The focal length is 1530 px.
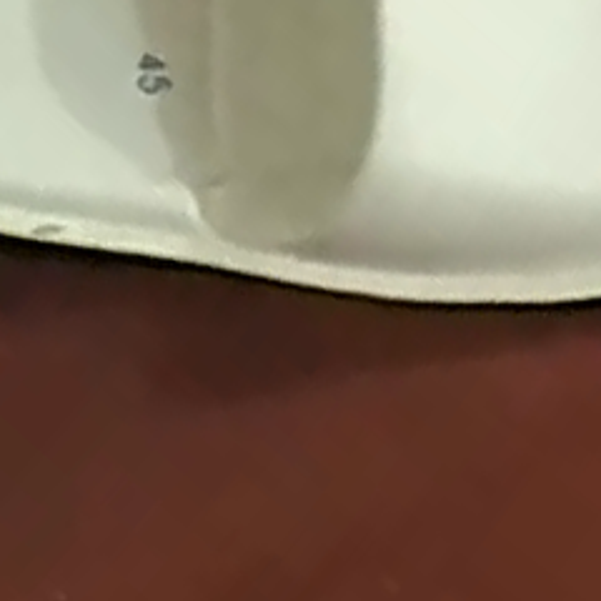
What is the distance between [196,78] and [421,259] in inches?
2.49

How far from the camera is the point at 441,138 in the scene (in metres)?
0.309

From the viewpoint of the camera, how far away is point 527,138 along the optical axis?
0.315 metres

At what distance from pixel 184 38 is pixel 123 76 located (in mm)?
18

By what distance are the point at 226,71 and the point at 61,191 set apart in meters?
0.050

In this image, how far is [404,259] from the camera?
0.319 meters

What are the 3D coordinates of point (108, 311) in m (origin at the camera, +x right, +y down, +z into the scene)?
(-0.040, 0.002, 0.320)

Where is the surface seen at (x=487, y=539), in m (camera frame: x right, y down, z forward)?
(0.039, 0.049, 0.312)

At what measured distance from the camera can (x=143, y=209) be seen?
0.316 meters

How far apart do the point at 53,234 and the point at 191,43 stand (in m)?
0.055

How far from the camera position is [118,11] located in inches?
13.20

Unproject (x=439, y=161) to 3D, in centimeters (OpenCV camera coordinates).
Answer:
(2.8, -2.8, 30.9)

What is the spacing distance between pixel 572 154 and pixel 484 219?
23 mm

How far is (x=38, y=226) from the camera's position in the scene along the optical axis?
0.313 m

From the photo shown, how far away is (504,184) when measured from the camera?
1.034ft

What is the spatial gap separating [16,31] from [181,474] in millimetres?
98

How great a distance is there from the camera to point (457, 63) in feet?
1.021

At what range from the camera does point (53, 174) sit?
312 millimetres
